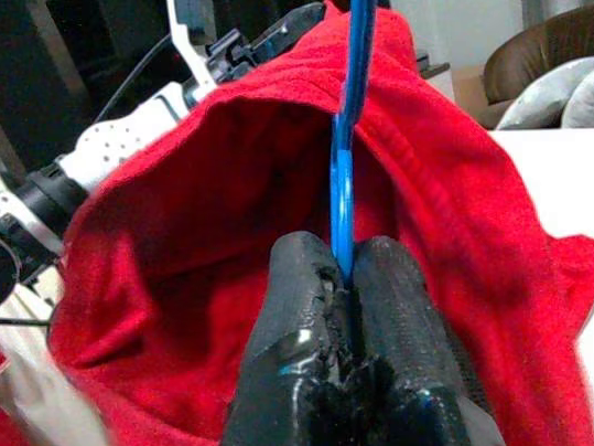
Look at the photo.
If you measured from the camera, would point 360,370 or point 114,308 be closer? Answer: Going with point 360,370.
Point 399,142 — depth? Answer: The depth is 5.3 inches.
Looking at this photo, what's the depth of point 283,331? Answer: I'd estimate 2.4 inches.
Compute the depth of point 380,243 in camera coordinates. Answer: Estimated at 3.3 inches.
How far would I have to move to get from point 380,243 to point 283,331 in a straight line? Answer: Straight line: 1.2 inches.
Along the viewing direction, how far away is point 293,92? Answer: Somewhere near 5.1 inches.
